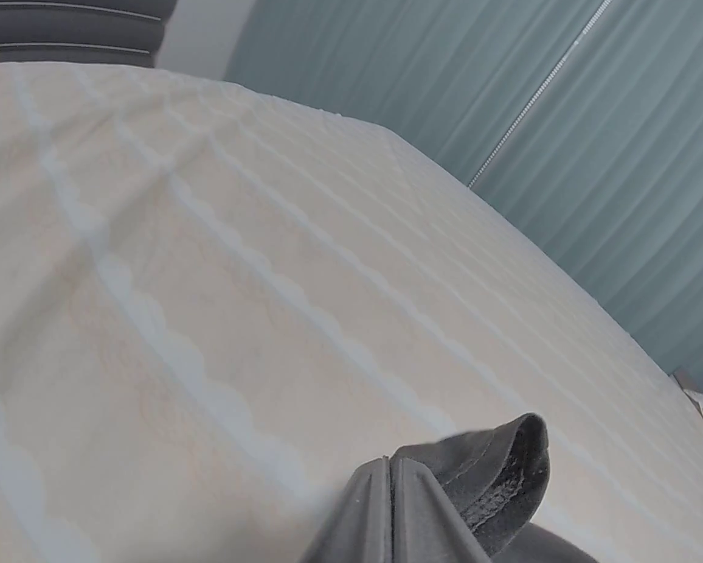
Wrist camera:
**Work out how far point column 559, row 32 is from the camera's viewpoint. (Unit: mm)**
890 mm

**Straight-line distance, point column 559, row 32 to point column 477, row 34, in mm?**
332 mm

**Is point column 615, row 483 farther from the camera than point column 424, row 212, or is it the other way around?**
point column 424, row 212

**Which lies at the greater depth: point column 611, row 358 or point column 576, row 196?**
point column 576, row 196

**What is the direct line distance between point column 576, row 196 and point column 424, row 212, in mm?**
1012 mm

